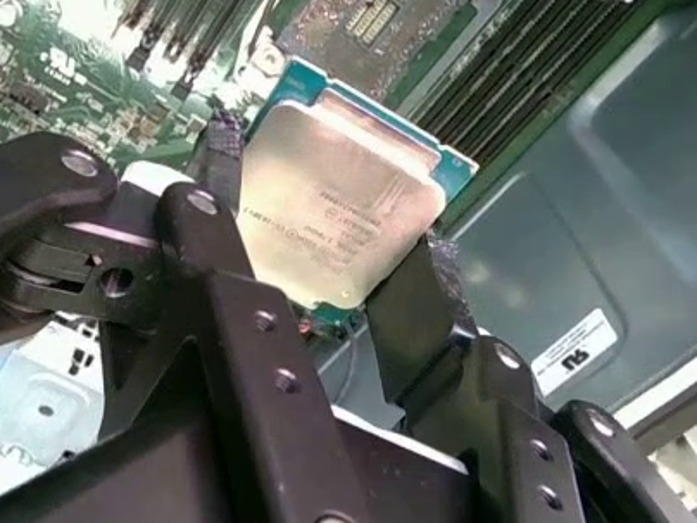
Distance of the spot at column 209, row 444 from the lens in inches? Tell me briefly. Maybe 2.8 inches.
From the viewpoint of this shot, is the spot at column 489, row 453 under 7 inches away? yes
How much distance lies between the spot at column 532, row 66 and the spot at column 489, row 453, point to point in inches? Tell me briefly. Close to 8.8 inches.
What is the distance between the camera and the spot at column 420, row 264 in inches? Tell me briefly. 5.9 inches from the camera.
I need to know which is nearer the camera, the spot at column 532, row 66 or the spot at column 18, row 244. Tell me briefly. Pretty sure it's the spot at column 18, row 244.
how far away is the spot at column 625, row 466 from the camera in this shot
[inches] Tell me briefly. Roughly 4.3 inches from the viewpoint.
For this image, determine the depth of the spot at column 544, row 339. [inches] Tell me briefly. I'd say 9.5 inches.
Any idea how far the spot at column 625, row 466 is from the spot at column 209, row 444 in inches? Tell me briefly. Looks like 2.7 inches.
